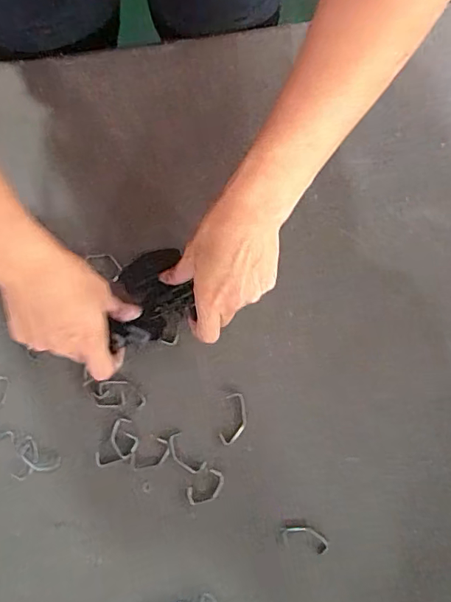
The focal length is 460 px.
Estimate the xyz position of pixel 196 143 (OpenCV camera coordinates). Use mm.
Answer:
(-29, -157, 459)

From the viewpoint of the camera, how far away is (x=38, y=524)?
375 millimetres

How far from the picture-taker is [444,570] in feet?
1.174

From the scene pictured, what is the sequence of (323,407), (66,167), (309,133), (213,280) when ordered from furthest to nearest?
(66,167) > (323,407) > (213,280) > (309,133)

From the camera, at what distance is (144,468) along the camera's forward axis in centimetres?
38.5

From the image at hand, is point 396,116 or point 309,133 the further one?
point 396,116

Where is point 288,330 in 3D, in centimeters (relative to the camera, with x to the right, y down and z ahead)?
(5.7, 2.6, 41.6)

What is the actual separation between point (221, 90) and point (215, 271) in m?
0.234

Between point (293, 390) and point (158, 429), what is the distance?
12.2 cm

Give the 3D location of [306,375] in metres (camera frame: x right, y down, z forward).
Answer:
(0.072, 0.066, 0.408)

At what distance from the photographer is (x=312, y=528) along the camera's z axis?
37.3 cm

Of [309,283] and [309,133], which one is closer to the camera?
[309,133]

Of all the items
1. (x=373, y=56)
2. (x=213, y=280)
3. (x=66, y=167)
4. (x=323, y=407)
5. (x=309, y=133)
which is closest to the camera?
(x=373, y=56)

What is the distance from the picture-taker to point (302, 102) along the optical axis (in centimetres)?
29.0

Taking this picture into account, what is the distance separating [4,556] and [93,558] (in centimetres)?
7.2

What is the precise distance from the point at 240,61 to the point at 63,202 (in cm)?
23.2

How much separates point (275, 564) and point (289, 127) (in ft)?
1.090

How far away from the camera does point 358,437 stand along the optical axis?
15.35 inches

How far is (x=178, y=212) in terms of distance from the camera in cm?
43.9

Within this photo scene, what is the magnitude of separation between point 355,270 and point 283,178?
0.496 ft

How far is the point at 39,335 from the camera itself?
1.123ft

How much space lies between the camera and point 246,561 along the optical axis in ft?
1.217

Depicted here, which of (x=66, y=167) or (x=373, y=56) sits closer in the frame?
(x=373, y=56)
